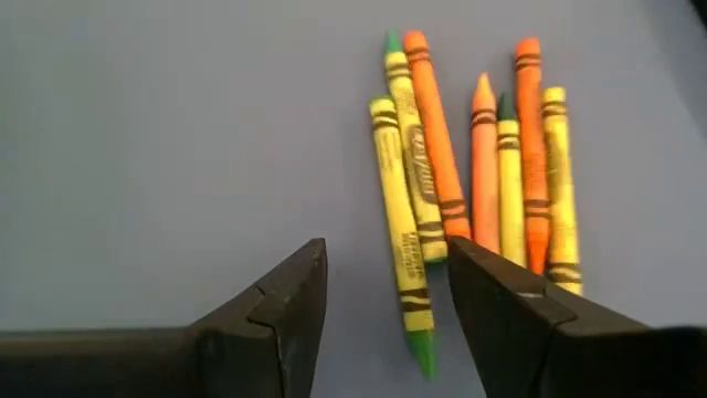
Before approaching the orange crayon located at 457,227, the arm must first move 1 inch right and 0 inches up.
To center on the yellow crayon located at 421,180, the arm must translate right.
